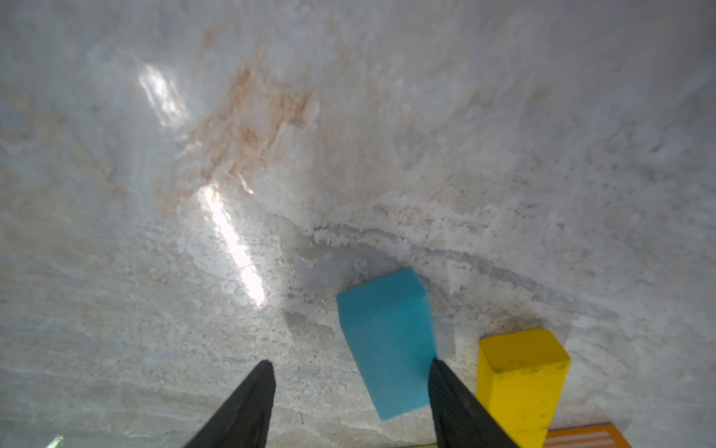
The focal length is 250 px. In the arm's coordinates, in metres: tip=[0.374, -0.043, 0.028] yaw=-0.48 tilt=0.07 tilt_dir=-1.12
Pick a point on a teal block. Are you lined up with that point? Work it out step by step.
Teal block: at (388, 341)
Where the gripper would land: (353, 368)
Offset right in the image ≈ 0.011 m
Offset up in the image ≈ 0.019 m
Image right, in the arm's axes = (cos(yaw), sin(yaw)) = (cos(-0.48), sin(-0.48)) = (0.887, -0.462)
Image up, in the arm's axes = (-sin(yaw), cos(yaw)) = (0.462, 0.887)
Move = offset right * image right + offset up * image up = 0.011 * (0.887, -0.462) + 0.019 * (0.462, 0.887) = (0.019, 0.012) m
Target = tip + move = (0.374, -0.043) + (0.019, 0.012) = (0.393, -0.031) m
Length of the move = sqrt(0.019^2 + 0.012^2) = 0.022 m
Lined up (within 0.02 m)? 0.022 >= 0.02, so no
